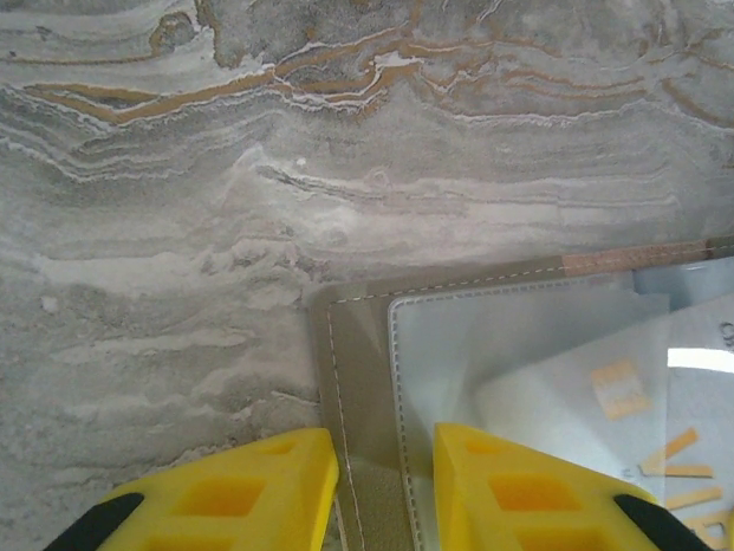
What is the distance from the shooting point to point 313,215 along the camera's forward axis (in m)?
0.096

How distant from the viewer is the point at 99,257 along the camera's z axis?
0.085 metres

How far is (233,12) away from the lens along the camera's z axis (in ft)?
0.311

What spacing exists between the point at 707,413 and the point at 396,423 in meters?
0.084

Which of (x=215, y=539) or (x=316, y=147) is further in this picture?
(x=316, y=147)

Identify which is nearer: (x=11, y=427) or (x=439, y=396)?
(x=11, y=427)

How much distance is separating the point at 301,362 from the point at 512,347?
1.87 inches

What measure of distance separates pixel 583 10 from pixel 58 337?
0.142 m

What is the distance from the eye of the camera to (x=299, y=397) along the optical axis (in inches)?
3.64

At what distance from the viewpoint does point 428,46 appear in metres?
0.106

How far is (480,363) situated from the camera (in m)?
0.102

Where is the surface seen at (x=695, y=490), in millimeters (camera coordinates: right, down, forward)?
(83, 55, 116)

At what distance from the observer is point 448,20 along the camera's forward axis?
10.8 cm

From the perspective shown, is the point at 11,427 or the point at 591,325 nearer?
the point at 11,427

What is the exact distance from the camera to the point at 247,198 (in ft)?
0.304

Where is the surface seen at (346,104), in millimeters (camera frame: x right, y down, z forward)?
(-4, -37, 100)

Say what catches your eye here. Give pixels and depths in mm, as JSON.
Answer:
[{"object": "card holder", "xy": [355, 382], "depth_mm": 95}]

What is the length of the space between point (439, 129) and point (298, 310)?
52 millimetres
